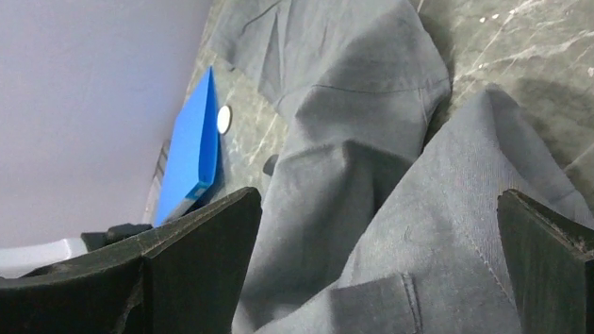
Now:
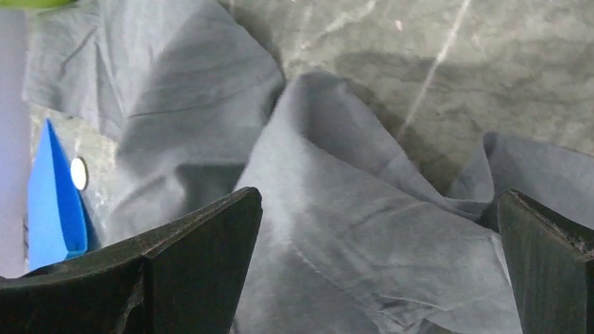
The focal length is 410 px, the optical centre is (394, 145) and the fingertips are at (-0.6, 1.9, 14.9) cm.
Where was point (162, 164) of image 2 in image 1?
[332, 134]
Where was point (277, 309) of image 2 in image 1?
[459, 307]
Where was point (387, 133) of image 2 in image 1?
[558, 168]
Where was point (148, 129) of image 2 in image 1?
[325, 100]
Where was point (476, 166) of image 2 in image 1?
out of view
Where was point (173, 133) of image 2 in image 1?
[343, 110]
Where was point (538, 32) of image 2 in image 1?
out of view
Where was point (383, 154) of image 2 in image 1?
[555, 188]
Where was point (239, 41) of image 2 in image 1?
[421, 45]
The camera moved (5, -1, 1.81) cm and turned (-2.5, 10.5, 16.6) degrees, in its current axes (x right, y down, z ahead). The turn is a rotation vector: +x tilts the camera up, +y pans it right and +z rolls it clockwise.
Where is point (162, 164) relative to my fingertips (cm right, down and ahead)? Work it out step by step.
In image 1: (332, 134)
Lens distortion: small
With the camera's turn undone = (332, 134) rotated by (2.5, -10.5, -16.6) degrees = (250, 146)
Shift in x = 250 - 162 = 88 px
Pixels from centre = 250 - 394 = -144 px
Depth = (focal length * move right - pixels from centre * move ahead) / shift = (410 * 5 - (-144) * 1.81) / 88 = (2050 - (-260.64)) / 88 = 2310.64 / 88 = 26.3 cm
Right of the camera ~ -15.1 cm
Down from the camera ~ 1.2 cm
Offset = (right, down, depth) - fingertips = (-15.1, 1.2, 26.3) - (-0.6, 1.9, 14.9) = (-14.5, -0.7, 11.4) cm
Between the fingers? no
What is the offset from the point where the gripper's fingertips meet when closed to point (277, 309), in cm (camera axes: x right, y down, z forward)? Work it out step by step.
In image 1: (459, 307)
Lens distortion: small
With the camera's turn undone = (459, 307) rotated by (2.5, -10.5, -16.6) degrees = (423, 270)
Shift in x = 423 - 277 = 146 px
Pixels from centre = 423 - 394 = 29 px
Depth = (focal length * move right - pixels from centre * move ahead) / shift = (410 * 5 - 29 * 1.81) / 146 = (2050 - 52.49) / 146 = 1997.51 / 146 = 13.7 cm
Right of the camera = (x - centre x) * depth / focal length = (277 - 394) * 13.7 / 410 = -3.9 cm
Down from the camera = (y - centre y) * depth / focal length = (309 - 145) * 13.7 / 410 = 5.5 cm
Offset = (right, down, depth) - fingertips = (-3.9, 5.5, 13.7) - (-0.6, 1.9, 14.9) = (-3.3, 3.6, -1.2) cm
Between the fingers? maybe
